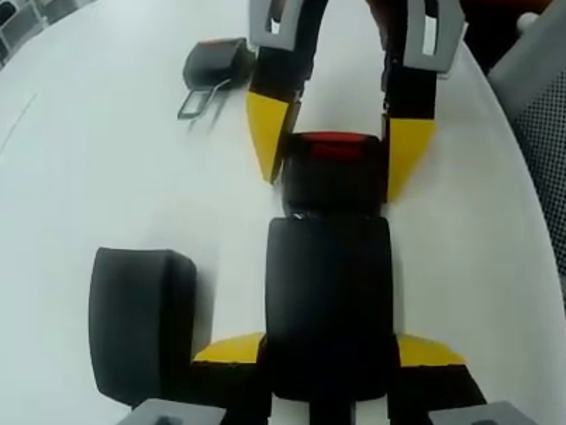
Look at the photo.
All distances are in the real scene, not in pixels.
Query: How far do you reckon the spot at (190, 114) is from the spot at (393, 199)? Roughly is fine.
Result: 15 cm
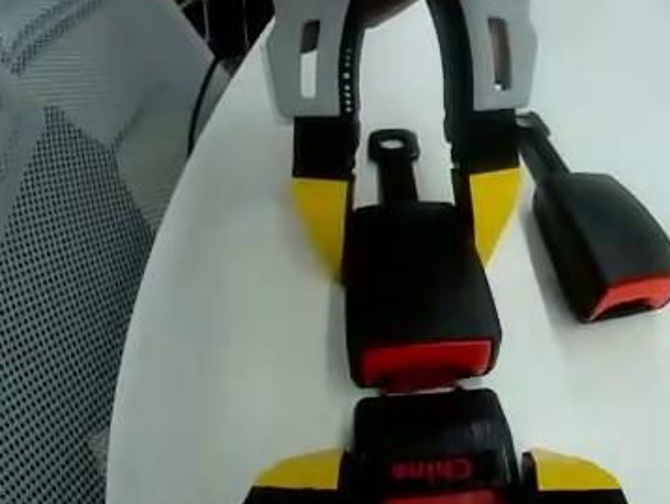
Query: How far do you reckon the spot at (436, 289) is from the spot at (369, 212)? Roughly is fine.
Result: 5 cm
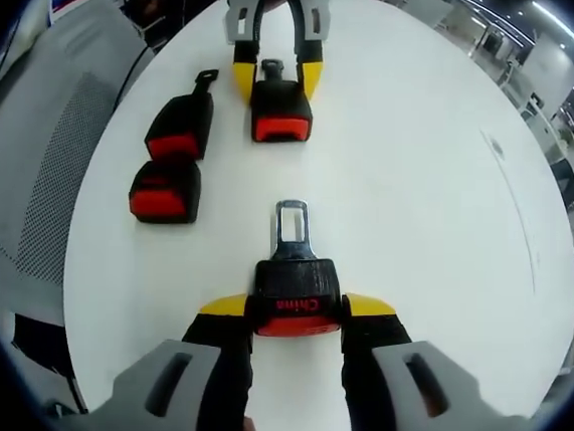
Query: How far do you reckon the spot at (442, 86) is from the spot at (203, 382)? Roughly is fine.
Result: 48 cm
